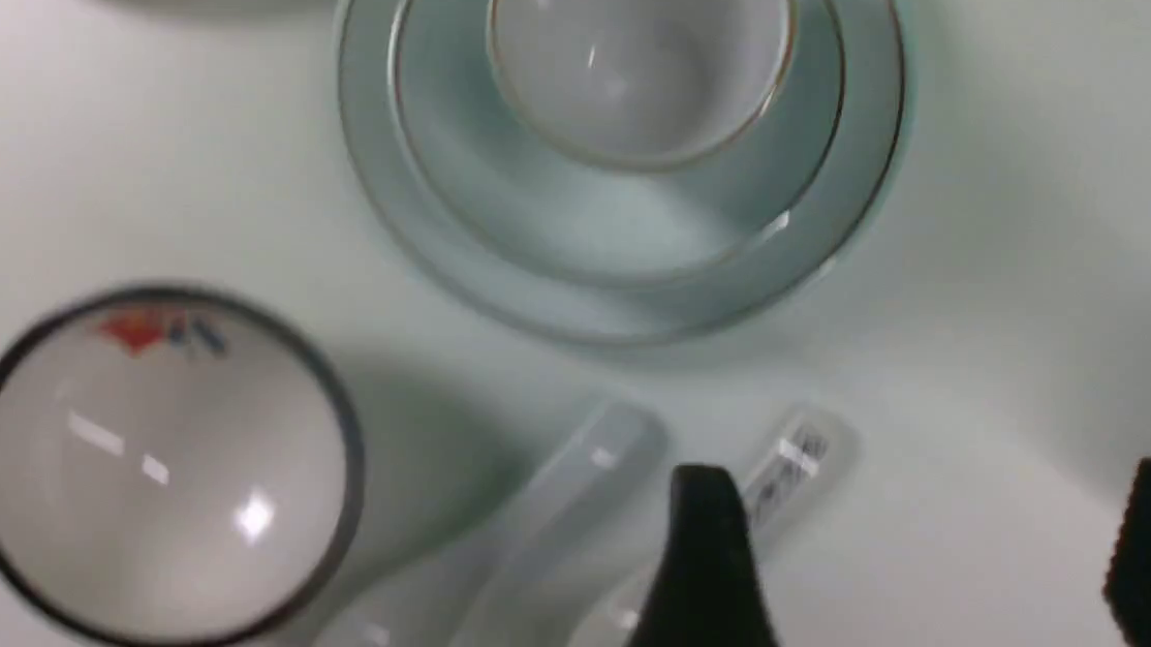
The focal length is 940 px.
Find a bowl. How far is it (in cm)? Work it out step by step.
Pixel: (641, 41)
Edge pixels: (488, 37), (792, 37)
Size in the image = 792 - 488 = 304 px
Actual size ≈ 9.8 cm
Depth = focal length × actual size / size in the image = 940 × 9.8 / 304 = 30.3 cm
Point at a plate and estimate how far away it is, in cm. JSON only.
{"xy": [838, 236], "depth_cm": 30.8}
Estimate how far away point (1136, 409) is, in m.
0.308
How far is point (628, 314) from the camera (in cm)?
30.4
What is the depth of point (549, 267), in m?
0.300
